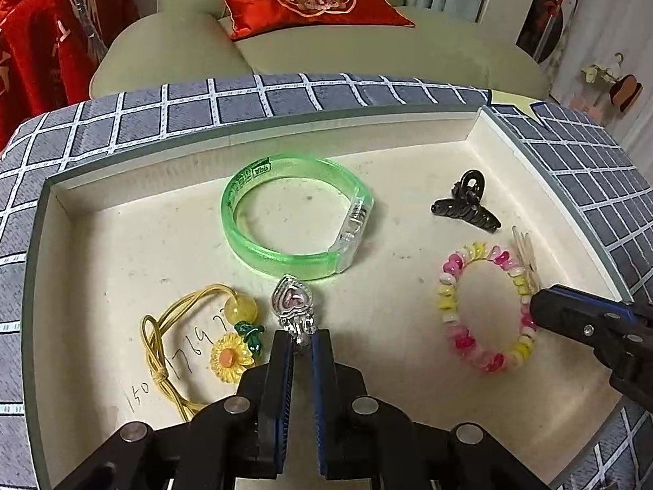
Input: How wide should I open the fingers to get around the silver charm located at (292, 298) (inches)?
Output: 0.6 inches.
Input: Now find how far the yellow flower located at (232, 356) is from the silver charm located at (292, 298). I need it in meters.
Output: 0.036 meters.
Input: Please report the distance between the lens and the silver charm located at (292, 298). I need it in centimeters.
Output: 14.1 centimeters.
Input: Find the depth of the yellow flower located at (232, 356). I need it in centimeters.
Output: 12.0 centimeters.
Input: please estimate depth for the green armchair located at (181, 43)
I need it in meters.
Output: 0.435 meters.
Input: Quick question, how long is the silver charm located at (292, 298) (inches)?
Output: 1.2 inches.
